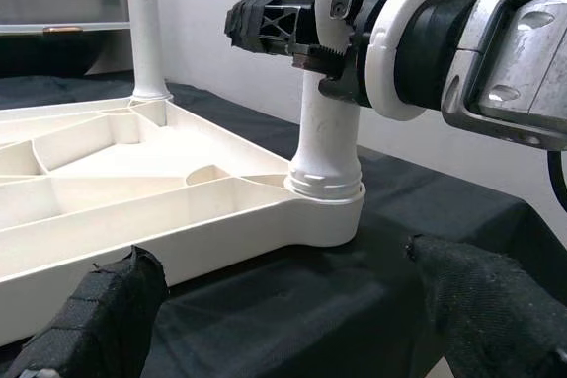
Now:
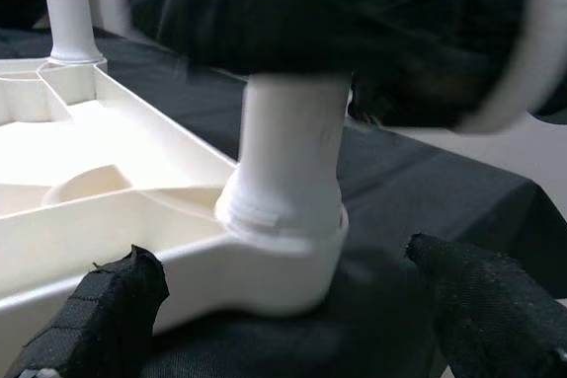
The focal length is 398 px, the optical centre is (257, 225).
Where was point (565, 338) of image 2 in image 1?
on the gripper
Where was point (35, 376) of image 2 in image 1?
on the gripper
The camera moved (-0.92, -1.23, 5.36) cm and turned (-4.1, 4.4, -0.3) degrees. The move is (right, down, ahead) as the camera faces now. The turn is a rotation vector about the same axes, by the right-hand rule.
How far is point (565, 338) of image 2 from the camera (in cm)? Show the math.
Same point in image 1: it moves with the camera, so can't triangulate
Estimated depth: about 6.1 cm
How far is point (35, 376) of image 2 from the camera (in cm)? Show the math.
Same point in image 1: it moves with the camera, so can't triangulate
Estimated depth: about 5.9 cm
